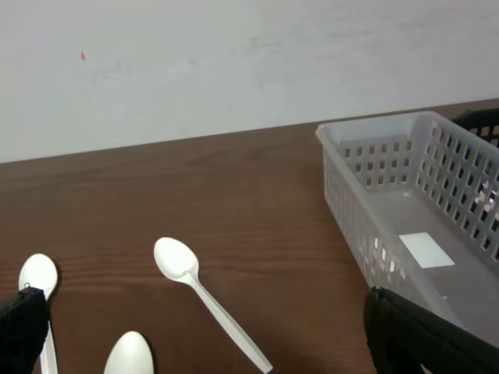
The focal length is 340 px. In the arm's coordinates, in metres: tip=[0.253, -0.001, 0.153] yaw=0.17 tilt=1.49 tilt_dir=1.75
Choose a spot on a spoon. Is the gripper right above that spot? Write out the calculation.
Spoon: pixel (177, 263)
Where the gripper would land: below the picture
Offset right in the picture ~ -0.045 m
Offset up in the picture ~ 0.181 m
Picture right, in the arm's axes = (cos(yaw), sin(yaw)) = (cos(0.17), sin(0.17)) = (0.986, 0.169)
Picture up, in the arm's axes = (-sin(yaw), cos(yaw)) = (-0.169, 0.986)
Move = offset right * picture right + offset up * picture up = -0.045 * (0.986, 0.169) + 0.181 * (-0.169, 0.986) = (-0.075, 0.171) m
New position = tip + move = (0.253, -0.001) + (-0.075, 0.171) = (0.178, 0.170) m
Distance to move = sqrt((-0.075)**2 + 0.171**2) = 0.187 m
Lined up (within 0.02 m)? 0.187 >= 0.02, so no
